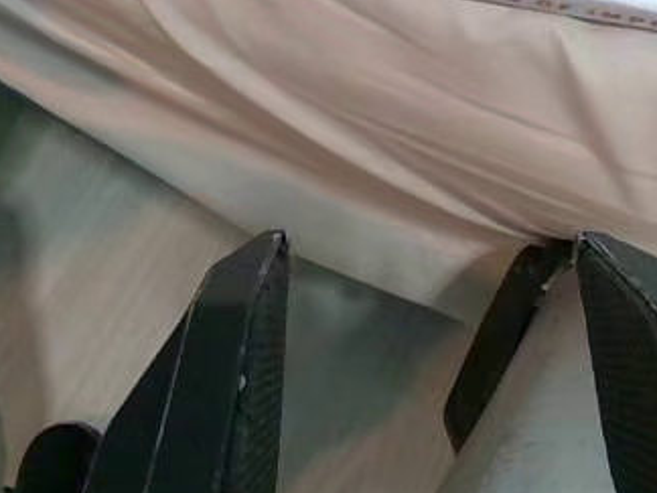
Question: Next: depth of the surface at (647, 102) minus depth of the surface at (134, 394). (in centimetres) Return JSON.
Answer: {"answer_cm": 10}

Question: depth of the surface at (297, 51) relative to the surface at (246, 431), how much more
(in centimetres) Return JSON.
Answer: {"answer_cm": 15}

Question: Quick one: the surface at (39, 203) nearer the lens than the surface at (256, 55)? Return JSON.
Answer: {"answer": false}

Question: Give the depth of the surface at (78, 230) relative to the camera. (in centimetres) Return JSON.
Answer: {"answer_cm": 64}

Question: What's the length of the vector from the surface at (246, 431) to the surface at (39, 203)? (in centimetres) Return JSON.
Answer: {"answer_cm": 61}

